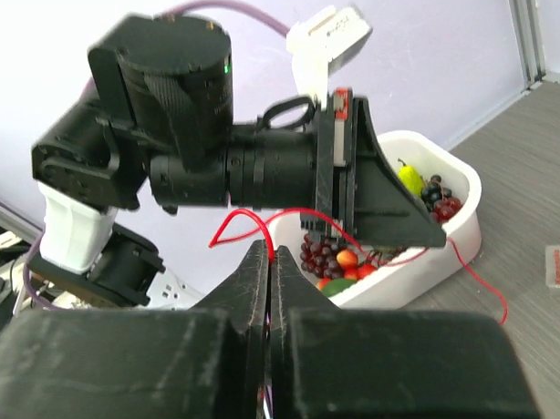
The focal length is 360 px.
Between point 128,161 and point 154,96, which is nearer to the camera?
point 154,96

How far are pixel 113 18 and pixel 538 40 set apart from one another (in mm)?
822

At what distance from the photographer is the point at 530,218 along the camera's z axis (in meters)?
0.58

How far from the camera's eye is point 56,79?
1.875 feet

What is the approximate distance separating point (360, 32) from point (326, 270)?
486mm

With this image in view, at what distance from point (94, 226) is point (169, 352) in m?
0.32

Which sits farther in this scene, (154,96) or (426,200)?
(426,200)

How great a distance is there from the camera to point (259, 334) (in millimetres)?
67

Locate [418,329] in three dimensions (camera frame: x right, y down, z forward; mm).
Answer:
(13, 11, 34)

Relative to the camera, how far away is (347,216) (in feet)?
0.75

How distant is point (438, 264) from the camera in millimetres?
546

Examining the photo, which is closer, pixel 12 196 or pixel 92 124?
pixel 92 124

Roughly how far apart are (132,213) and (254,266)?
0.68 metres

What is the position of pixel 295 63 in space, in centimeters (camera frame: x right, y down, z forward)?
(1.1, -10.5, 25.4)

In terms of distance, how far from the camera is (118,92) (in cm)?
19.0

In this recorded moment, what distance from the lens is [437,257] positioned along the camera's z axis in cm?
52.9

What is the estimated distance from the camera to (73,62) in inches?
22.28
